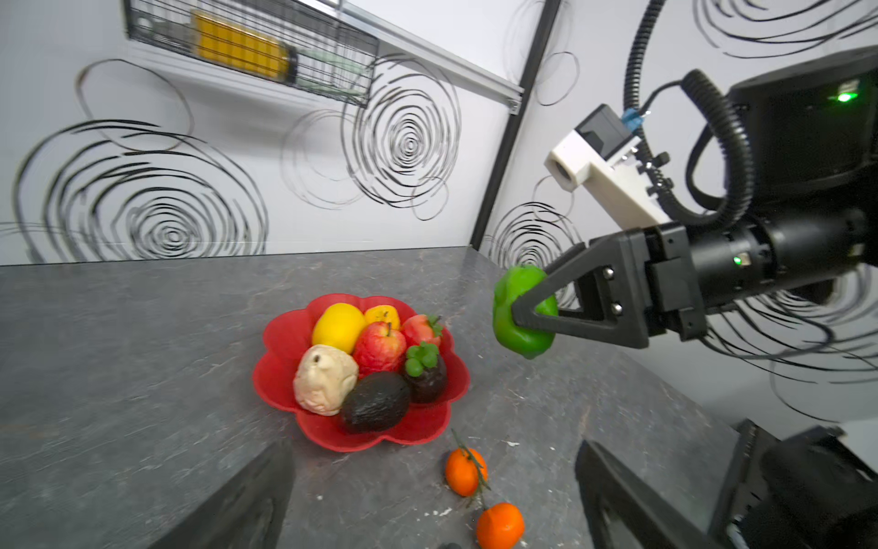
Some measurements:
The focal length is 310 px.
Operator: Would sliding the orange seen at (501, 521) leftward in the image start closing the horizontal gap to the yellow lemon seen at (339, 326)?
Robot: Yes.
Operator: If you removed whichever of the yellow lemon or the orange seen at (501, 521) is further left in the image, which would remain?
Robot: The orange.
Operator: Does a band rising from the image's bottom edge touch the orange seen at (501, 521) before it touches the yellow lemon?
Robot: Yes.
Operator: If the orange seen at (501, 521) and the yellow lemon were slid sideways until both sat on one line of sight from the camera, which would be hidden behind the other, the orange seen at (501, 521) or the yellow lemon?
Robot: The yellow lemon.
